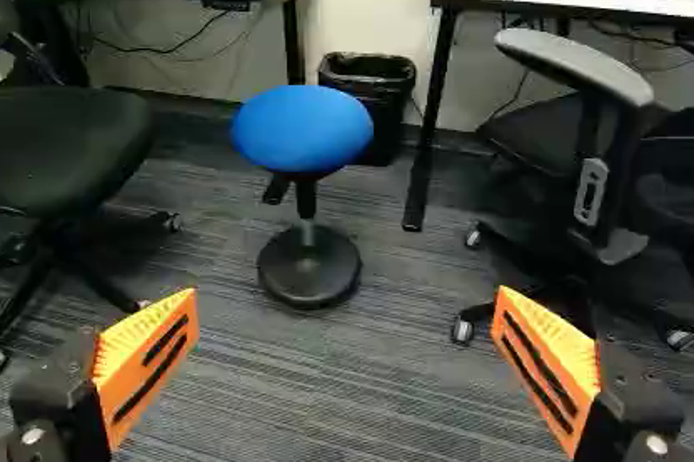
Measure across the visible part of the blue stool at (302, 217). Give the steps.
Physical size ≈ 60.0 cm
Edge pixels: (302, 85), (302, 307)
Size in pixels = 307 − 85 = 222 px
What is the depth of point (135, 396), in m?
0.138
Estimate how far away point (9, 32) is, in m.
0.985
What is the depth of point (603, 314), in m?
1.173
